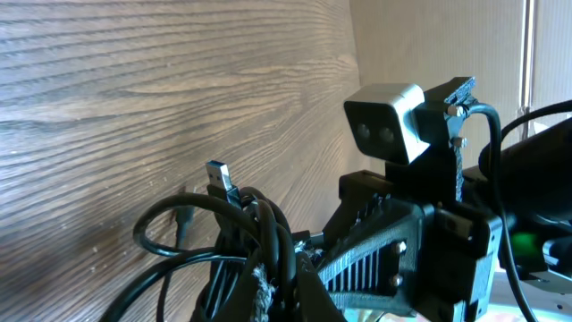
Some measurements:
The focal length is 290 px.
1. camera to the surface at (105,68) distance pls
Options: 768mm | 85mm | 368mm | 177mm
177mm
2. Distance of the surface at (171,173) relative to the surface at (440,162)?
Options: 301mm | 111mm | 183mm
183mm
3. The surface at (279,28) and the surface at (23,199): which one is nearer to the camera?
Options: the surface at (23,199) | the surface at (279,28)
the surface at (23,199)
4. distance from the surface at (105,68) to the surface at (279,28)?
Options: 542mm | 284mm
284mm
